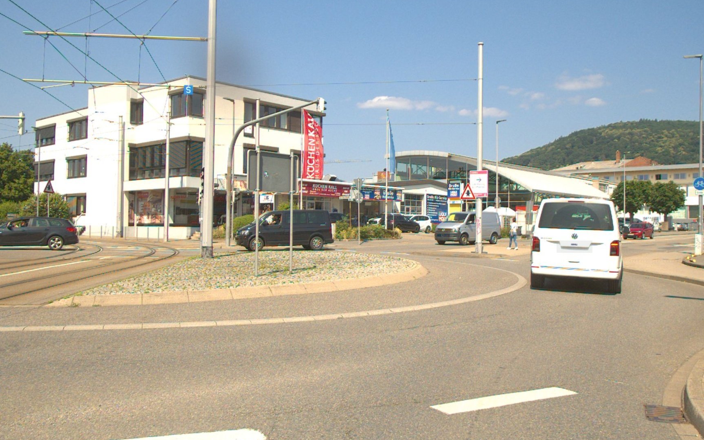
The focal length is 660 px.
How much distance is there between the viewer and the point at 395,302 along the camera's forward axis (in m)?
11.5

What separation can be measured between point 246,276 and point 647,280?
34.7ft

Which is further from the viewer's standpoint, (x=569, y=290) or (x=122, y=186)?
(x=122, y=186)

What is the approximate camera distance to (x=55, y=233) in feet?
99.1

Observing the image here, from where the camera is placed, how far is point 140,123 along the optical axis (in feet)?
174

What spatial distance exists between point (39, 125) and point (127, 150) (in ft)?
73.7

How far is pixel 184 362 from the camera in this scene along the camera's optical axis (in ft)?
22.6

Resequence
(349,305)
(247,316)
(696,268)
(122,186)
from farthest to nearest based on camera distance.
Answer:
(122,186) → (696,268) → (349,305) → (247,316)

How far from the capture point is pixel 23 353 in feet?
23.2

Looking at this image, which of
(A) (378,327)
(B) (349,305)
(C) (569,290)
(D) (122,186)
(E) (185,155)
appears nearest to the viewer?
(A) (378,327)

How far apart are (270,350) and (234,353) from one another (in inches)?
21.7

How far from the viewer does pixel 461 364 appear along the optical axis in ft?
22.8

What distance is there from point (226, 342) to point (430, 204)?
206 ft

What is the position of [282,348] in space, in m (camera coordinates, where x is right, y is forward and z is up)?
(-0.80, 7.60, -1.41)

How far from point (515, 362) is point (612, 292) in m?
8.10

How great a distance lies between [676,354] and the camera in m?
7.57

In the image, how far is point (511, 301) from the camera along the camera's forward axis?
12.1 metres

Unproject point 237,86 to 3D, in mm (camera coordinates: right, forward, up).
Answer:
(-9031, 51618, 10062)

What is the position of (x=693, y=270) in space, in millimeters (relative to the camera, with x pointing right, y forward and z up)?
(10246, 19859, -1451)

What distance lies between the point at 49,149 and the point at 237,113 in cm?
2707

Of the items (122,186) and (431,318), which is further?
(122,186)

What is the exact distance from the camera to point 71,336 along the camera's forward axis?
834 cm
